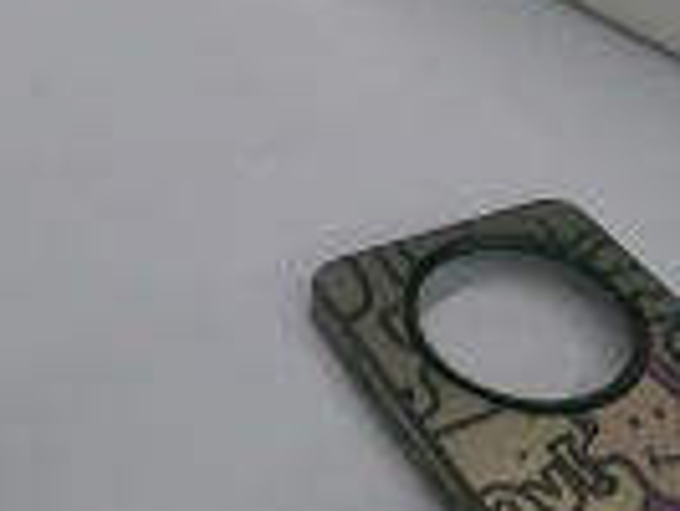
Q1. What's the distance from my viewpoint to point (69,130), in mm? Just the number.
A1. 306

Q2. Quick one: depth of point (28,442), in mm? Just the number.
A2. 227

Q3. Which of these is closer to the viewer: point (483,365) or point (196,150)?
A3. point (483,365)

